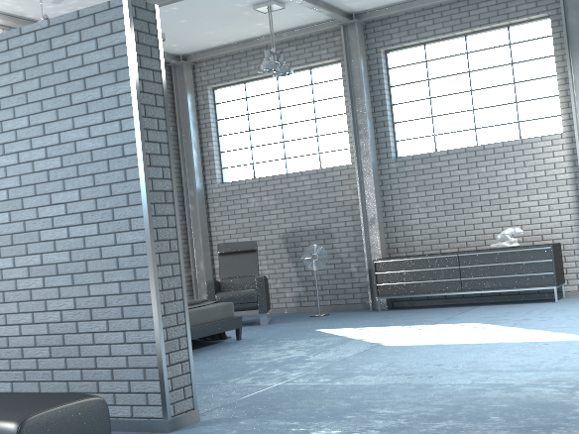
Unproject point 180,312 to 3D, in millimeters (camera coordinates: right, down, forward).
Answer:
(-640, 564, 5141)

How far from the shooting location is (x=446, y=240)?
11.7 metres

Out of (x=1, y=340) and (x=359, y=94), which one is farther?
(x=359, y=94)

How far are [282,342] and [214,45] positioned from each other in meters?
5.50

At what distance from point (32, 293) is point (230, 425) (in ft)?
4.93

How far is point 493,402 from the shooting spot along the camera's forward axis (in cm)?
499

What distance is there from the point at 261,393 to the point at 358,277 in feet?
21.1

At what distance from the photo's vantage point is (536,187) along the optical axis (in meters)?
11.2

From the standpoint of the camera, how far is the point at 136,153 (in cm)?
498

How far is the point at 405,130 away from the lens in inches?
478

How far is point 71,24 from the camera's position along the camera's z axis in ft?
17.0

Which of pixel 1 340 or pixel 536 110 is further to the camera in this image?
pixel 536 110

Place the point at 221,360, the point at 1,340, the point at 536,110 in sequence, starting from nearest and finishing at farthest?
the point at 1,340
the point at 221,360
the point at 536,110

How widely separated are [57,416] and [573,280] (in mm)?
8274

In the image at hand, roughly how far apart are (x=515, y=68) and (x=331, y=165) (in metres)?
2.80

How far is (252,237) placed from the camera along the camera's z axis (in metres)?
13.0

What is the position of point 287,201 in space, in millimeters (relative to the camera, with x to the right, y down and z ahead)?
(-41, -221, 12756)

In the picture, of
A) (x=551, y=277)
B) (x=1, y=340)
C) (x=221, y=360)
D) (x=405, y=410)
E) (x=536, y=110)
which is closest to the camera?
(x=405, y=410)

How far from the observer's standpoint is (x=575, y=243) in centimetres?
1098

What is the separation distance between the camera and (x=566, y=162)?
11.0m

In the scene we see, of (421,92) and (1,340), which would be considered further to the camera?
(421,92)

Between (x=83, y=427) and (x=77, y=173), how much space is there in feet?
5.33

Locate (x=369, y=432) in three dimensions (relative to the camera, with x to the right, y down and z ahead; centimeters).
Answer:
(40, 109, 449)
